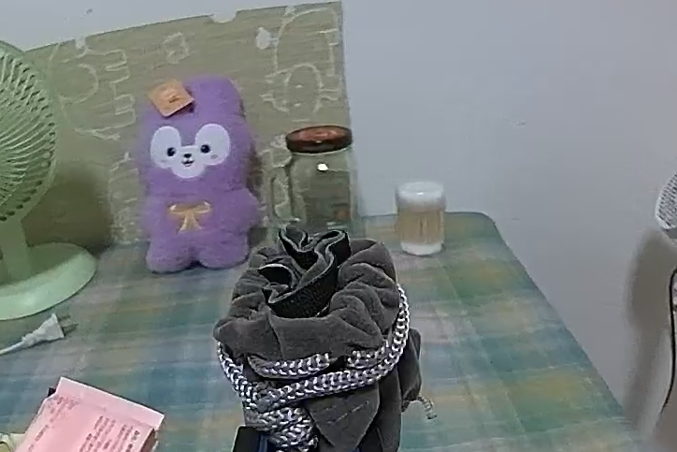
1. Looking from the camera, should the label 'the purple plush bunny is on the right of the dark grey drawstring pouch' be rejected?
yes
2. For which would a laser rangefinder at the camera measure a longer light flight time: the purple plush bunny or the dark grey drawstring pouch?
the purple plush bunny
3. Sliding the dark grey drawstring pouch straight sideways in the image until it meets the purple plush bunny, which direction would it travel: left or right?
left
